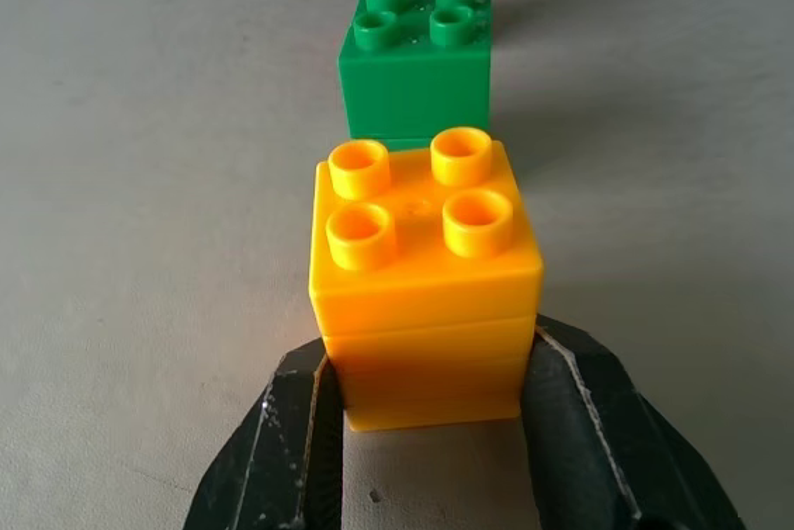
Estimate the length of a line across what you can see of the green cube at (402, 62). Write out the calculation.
Physical size ≈ 3.1 cm
Endpoints: (339, 62), (489, 62)
Size in the image = 489 − 339 = 150 px
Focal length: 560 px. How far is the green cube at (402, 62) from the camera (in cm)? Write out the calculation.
Distance = focal length × physical size / size in the image = 560 × 3.1 / 150 = 11.6 cm
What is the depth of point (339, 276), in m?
0.08
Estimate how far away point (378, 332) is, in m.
0.08
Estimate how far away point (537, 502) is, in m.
0.09
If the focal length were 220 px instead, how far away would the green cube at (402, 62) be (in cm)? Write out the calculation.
Distance = focal length × physical size / size in the image = 220 × 3.1 / 150 = 4.5 cm
